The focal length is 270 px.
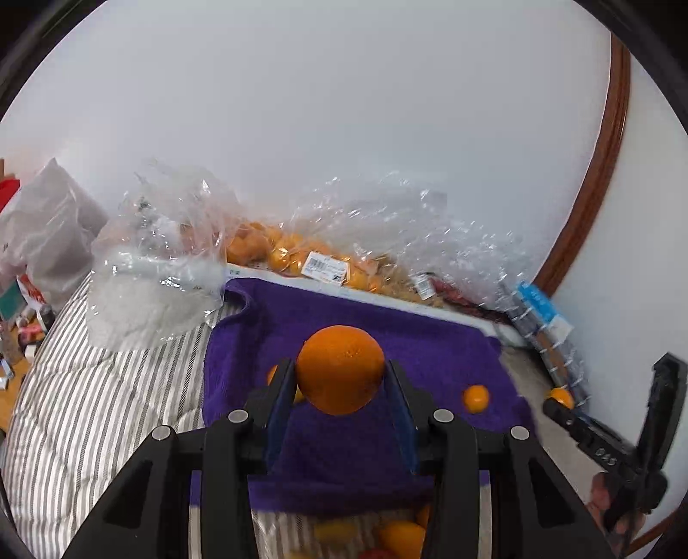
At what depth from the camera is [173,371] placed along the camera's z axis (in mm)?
194

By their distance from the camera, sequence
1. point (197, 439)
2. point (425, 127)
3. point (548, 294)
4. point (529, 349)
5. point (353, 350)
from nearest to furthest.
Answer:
point (197, 439) → point (353, 350) → point (425, 127) → point (529, 349) → point (548, 294)

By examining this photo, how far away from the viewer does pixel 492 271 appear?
17.11 inches

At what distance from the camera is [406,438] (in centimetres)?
7.5

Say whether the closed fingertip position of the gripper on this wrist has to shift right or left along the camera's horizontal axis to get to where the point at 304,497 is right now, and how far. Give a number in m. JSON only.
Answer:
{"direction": "left", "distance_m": 0.022}

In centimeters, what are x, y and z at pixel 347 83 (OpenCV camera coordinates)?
(1.1, -31.7, 29.3)

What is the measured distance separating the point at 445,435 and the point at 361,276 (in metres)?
0.305

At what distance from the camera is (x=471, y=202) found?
1.473 feet

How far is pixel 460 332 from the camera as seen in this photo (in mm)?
343

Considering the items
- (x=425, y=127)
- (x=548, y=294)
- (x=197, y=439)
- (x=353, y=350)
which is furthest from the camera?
(x=548, y=294)

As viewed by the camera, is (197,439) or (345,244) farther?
(345,244)

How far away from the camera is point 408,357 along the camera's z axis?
0.305 meters

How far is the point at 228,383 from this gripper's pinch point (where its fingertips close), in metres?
0.095

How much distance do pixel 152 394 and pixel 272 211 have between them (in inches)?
12.04

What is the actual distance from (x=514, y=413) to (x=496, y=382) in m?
0.053

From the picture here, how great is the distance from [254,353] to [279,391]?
0.494 ft

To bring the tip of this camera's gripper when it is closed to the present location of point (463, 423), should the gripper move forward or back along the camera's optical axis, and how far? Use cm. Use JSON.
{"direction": "back", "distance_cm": 6.1}

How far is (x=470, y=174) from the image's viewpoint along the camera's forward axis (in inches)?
16.22

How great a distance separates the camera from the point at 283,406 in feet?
0.294

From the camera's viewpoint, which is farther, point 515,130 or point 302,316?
point 515,130

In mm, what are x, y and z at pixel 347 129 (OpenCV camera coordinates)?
(11, -255, 340)

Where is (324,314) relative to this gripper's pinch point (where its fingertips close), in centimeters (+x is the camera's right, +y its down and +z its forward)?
(-1.7, -1.7, 16.3)

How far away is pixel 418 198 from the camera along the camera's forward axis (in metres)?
0.417

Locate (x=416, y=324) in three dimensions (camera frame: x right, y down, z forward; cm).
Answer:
(9.9, 3.4, 32.8)

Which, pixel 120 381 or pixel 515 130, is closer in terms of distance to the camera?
pixel 120 381

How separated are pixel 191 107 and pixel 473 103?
1.513 ft

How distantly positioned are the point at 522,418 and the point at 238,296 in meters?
0.348
